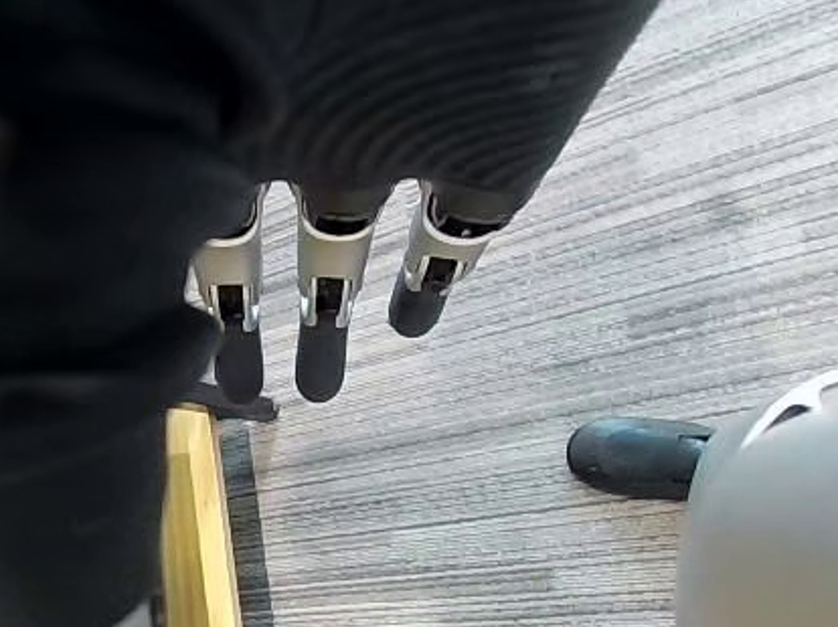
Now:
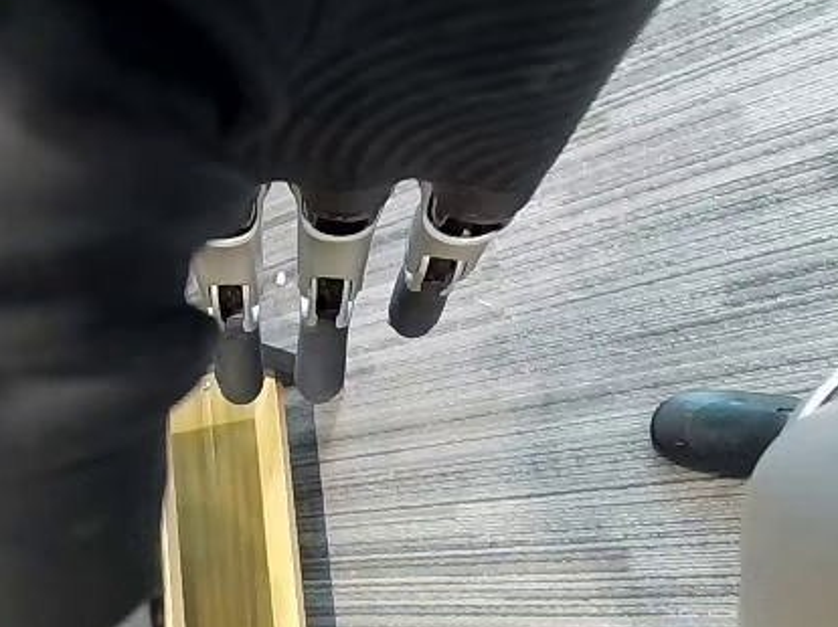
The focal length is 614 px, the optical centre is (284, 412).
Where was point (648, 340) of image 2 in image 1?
[561, 371]
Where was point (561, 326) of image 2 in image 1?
[482, 358]
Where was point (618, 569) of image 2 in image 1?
[543, 589]
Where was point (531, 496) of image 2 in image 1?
[461, 521]
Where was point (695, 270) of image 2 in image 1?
[601, 304]
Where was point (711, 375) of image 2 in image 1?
[619, 403]
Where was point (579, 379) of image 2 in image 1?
[500, 408]
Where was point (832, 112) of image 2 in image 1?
[719, 158]
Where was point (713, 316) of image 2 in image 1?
[619, 348]
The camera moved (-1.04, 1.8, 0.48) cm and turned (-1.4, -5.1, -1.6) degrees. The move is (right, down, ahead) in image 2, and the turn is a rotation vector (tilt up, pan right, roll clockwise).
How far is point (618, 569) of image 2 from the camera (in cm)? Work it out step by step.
Same point in image 1: (543, 589)
Lens distortion: small
With the camera's turn undone = (543, 589) rotated by (1.4, 5.1, 1.6) degrees = (603, 588)
Parallax in y = 588 - 569 = 19 px
Pixels from centre = 588 - 412 = 176 px
Depth = (focal length * move down - pixels from centre * move ahead) / parallax = (614 * 1.8 - 176 * 0.48) / 19 = (1105.2 - 84.48) / 19 = 1020.72 / 19 = 53.7 cm
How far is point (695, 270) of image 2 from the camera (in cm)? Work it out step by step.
Same point in image 1: (601, 304)
Lens distortion: small
With the camera's turn undone = (601, 304) rotated by (1.4, 5.1, 1.6) degrees = (679, 293)
Parallax in y = 293 - 270 = 23 px
Pixels from centre = 293 - 412 = -119 px
Depth = (focal length * move down - pixels from centre * move ahead) / parallax = (614 * 1.8 - (-119) * 0.48) / 23 = (1105.2 - (-57.12)) / 23 = 1162.32 / 23 = 50.5 cm
